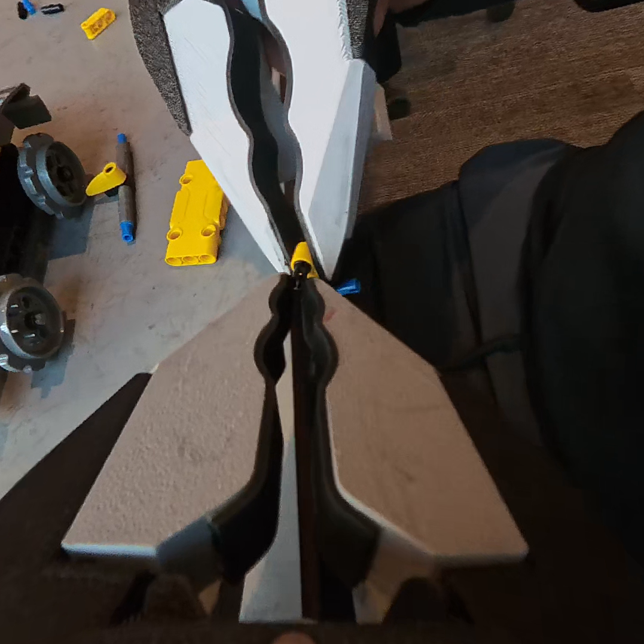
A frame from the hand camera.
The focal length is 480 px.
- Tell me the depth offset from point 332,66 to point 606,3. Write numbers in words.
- one hundred seventy-one millimetres
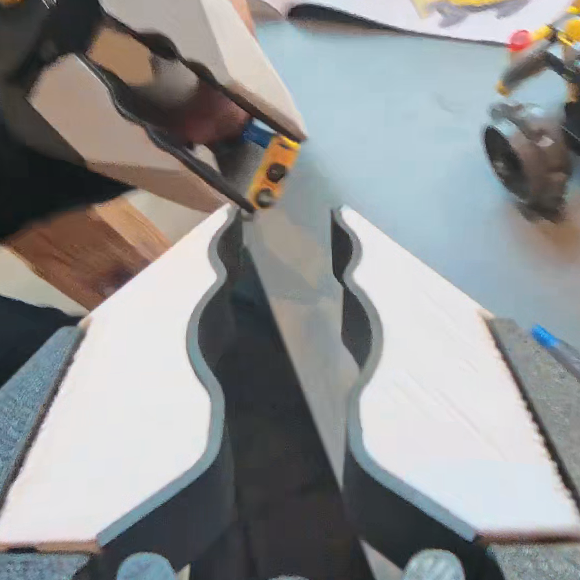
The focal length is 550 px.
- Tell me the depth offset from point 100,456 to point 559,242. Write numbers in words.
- one hundred twelve millimetres
